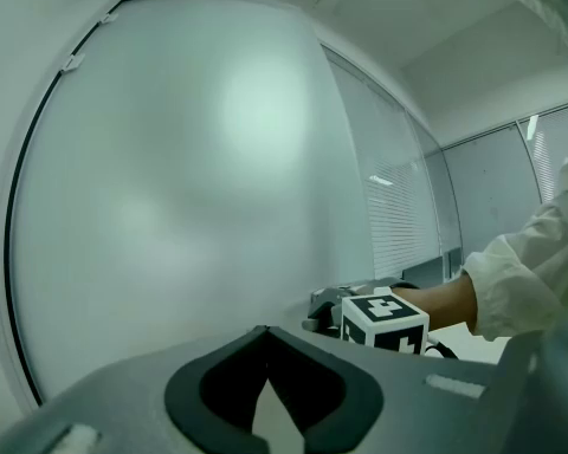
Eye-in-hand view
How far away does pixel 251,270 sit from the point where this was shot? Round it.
42 cm.
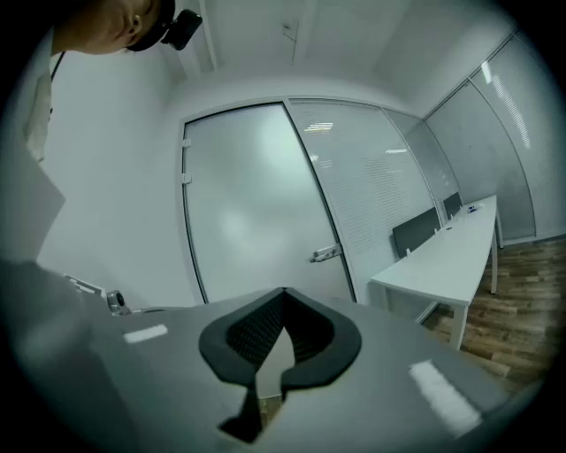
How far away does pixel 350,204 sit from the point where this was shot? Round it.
85 cm.
